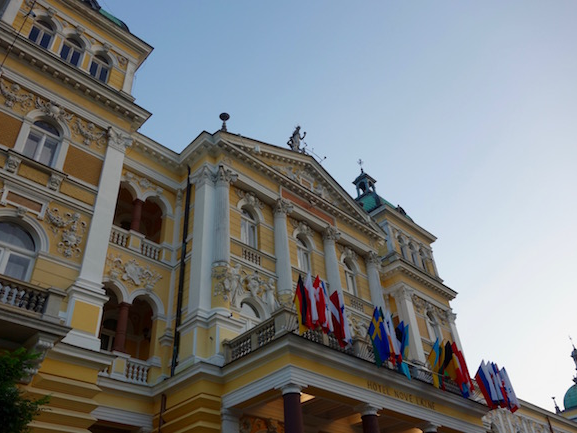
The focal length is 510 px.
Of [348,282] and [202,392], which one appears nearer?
[202,392]

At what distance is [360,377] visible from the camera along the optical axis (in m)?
16.2

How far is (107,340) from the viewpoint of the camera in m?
19.2

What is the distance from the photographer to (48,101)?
683 inches

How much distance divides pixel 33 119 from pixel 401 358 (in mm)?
14761

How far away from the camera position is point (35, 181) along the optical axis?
1556 cm

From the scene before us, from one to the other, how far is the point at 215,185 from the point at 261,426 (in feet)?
31.2

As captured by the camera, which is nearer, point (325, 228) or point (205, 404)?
point (205, 404)

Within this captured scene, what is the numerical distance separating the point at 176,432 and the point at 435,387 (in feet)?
31.2

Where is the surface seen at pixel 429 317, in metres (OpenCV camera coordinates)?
(8.67, 6.22, 31.35)

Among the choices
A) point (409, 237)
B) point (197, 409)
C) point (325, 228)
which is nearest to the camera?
point (197, 409)

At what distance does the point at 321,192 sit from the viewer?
88.9ft

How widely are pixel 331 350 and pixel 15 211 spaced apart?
10208mm

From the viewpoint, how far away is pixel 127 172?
67.9ft

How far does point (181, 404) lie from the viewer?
51.1 ft

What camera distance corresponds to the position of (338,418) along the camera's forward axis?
18.5 metres

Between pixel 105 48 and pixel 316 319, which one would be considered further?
pixel 105 48

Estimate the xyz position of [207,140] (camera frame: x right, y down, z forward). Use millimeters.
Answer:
(-3453, -3240, 21570)

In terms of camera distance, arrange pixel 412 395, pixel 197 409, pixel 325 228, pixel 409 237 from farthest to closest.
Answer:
pixel 409 237 → pixel 325 228 → pixel 412 395 → pixel 197 409

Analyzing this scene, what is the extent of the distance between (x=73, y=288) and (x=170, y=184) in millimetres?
8319

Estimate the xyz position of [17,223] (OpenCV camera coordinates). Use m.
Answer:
(-8.00, 0.21, 14.84)

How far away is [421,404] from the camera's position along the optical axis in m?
18.3

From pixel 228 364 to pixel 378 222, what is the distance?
19.8 meters
